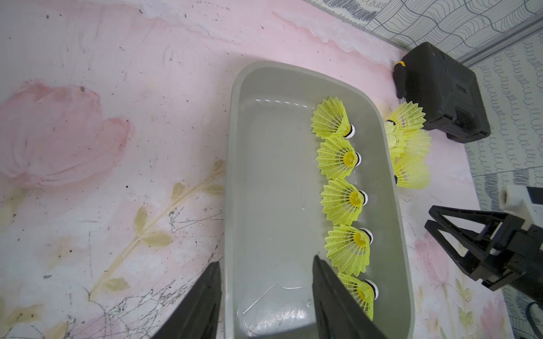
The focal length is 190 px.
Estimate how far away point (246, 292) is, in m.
0.229
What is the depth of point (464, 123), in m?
0.461
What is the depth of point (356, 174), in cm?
33.9
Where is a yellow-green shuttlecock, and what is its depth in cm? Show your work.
Pixel: (338, 158)
Edges: (321, 170), (350, 145)
Size in pixels = √((350 - 321)² + (170 - 145)²) = 38 px
Real size ≈ 5.8 cm
Depth = focal length · real size / size in pixels = 190 · 5.8 / 38 = 29.0 cm
